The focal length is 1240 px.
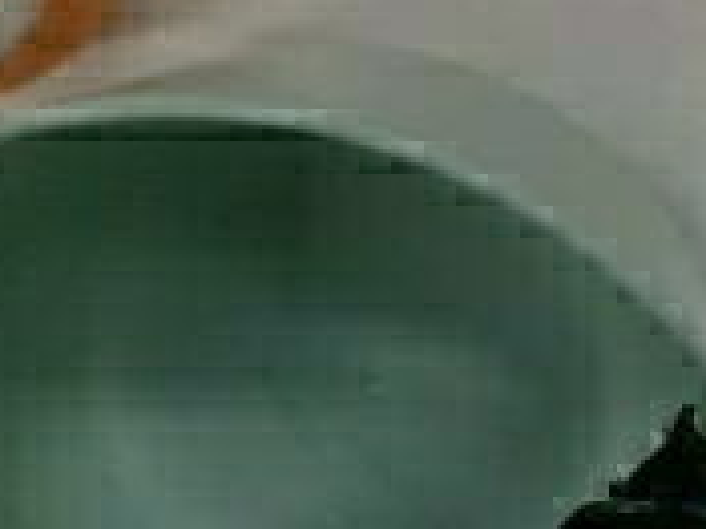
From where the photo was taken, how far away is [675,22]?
0.211m

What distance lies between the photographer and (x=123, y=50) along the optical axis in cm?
22.8

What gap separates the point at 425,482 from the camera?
226 mm

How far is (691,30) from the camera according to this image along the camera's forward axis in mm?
210

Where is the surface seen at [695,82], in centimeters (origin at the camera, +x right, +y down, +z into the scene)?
(6.0, -3.2, 21.2)

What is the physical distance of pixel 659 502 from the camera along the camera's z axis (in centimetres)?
13.5

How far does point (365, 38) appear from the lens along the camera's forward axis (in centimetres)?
22.0

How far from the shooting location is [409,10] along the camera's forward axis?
0.218 meters

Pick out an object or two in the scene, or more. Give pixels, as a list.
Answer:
- mug (155, 454)

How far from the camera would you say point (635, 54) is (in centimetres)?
21.3
